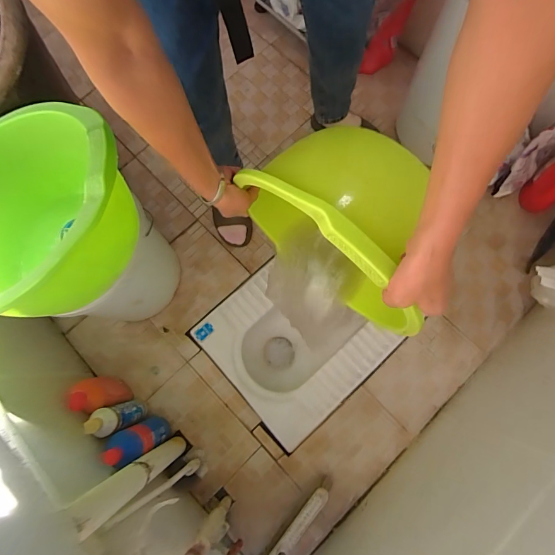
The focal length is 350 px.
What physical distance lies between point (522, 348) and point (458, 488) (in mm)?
369

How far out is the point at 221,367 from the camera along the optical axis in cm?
98.1

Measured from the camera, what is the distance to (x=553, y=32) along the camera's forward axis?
0.257m

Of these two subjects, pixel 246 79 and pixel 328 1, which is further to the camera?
pixel 246 79

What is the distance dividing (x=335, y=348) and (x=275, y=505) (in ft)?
1.357

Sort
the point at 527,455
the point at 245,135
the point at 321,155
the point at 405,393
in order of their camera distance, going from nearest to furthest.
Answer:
the point at 321,155
the point at 527,455
the point at 405,393
the point at 245,135

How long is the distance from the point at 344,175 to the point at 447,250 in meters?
0.217

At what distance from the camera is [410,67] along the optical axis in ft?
3.728

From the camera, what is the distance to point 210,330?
0.992 m

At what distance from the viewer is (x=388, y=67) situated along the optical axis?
1146mm

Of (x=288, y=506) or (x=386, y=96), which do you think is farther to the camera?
(x=386, y=96)

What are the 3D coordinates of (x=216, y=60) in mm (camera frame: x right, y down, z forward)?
(-109, -388, 629)

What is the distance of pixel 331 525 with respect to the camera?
83.1 centimetres

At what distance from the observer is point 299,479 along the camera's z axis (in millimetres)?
872

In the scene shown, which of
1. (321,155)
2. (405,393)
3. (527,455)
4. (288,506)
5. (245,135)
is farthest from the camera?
(245,135)

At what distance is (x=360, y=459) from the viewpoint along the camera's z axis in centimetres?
88.4

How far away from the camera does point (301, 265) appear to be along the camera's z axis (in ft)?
2.558

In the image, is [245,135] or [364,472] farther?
[245,135]

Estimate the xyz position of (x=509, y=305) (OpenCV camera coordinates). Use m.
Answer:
(0.617, 0.075, 0.935)

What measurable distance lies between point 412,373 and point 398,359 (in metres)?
0.050

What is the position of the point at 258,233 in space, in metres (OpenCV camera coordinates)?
(-0.055, -0.128, 1.028)

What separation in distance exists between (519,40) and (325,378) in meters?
0.833

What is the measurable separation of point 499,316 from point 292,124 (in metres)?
0.846
